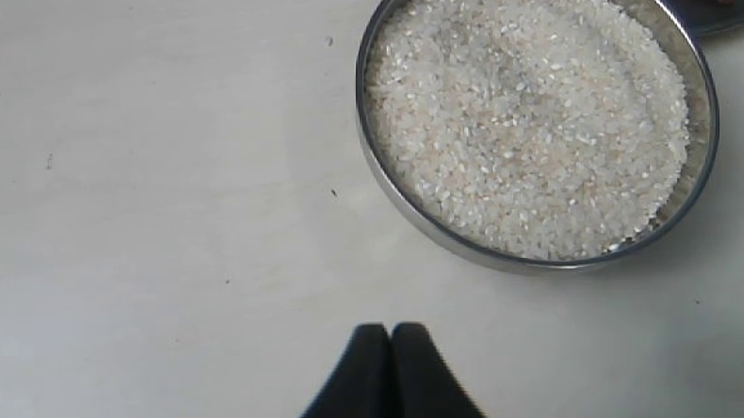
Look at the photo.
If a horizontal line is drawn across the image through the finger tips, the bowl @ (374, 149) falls above it.
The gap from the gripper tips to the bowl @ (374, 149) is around 117 mm.
